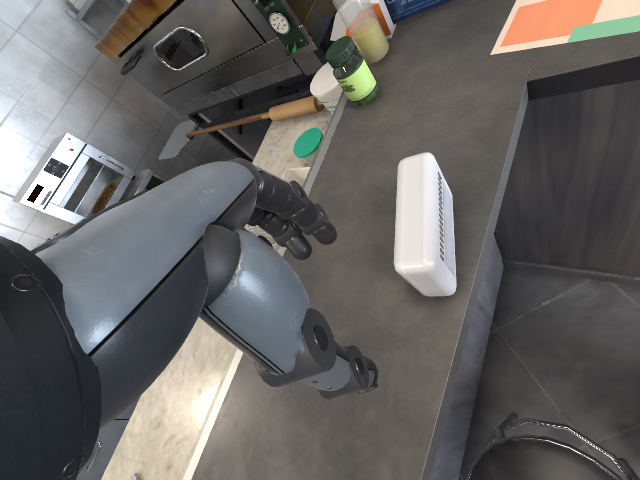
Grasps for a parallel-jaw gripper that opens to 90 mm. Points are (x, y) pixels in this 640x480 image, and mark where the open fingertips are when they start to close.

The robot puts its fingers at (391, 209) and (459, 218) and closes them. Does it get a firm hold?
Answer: Yes

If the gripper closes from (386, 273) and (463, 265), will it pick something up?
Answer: No

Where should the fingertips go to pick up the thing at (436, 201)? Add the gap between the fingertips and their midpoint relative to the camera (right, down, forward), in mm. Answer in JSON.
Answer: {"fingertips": [[389, 227], [458, 210]], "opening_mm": 79, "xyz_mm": [119, -24, 349]}

